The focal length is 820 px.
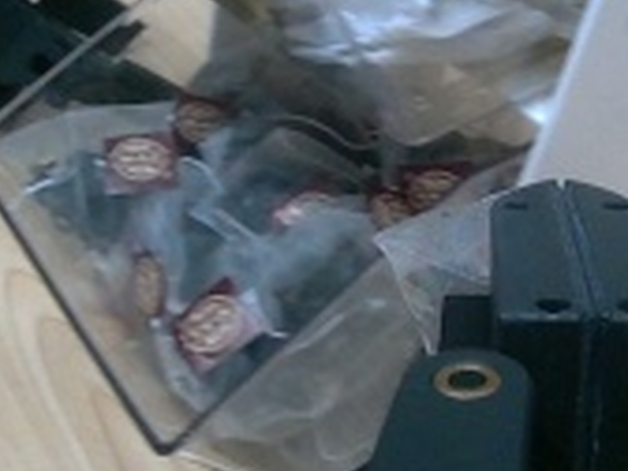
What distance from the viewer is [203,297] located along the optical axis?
220 millimetres

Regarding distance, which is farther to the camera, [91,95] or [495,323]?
[91,95]

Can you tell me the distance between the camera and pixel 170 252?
0.250 metres

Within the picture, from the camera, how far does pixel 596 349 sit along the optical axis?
0.255ft

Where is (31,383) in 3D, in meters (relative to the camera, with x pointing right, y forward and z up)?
(-0.090, 0.290, -0.048)

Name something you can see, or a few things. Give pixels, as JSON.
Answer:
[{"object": "clear sachet", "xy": [435, 259]}]

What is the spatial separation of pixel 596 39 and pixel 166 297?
139mm

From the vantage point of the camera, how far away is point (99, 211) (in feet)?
0.849

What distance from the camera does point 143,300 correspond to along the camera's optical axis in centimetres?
24.7

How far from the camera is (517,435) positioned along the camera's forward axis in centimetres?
6.4

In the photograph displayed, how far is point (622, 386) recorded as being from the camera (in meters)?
0.078

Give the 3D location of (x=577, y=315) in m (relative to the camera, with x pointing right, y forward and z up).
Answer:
(0.026, 0.078, -0.008)

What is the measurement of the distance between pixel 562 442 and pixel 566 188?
0.057m

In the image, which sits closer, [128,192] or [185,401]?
[185,401]

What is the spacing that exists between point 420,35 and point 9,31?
0.722 feet

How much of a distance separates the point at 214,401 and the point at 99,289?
7.0 centimetres

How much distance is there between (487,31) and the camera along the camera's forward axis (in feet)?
0.535

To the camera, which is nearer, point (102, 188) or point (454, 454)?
point (454, 454)
